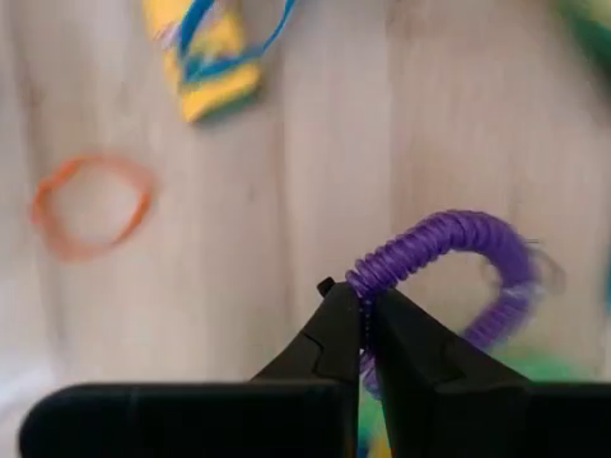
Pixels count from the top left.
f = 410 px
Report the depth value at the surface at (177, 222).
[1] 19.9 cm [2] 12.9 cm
[1]

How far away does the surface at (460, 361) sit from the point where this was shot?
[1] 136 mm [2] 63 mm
[2]

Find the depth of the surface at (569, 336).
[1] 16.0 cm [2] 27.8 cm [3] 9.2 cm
[1]

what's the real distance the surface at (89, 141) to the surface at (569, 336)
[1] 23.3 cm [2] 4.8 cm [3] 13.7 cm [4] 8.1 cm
[1]

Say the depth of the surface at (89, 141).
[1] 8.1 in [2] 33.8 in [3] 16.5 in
[1]

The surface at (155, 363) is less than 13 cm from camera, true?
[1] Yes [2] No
[2]

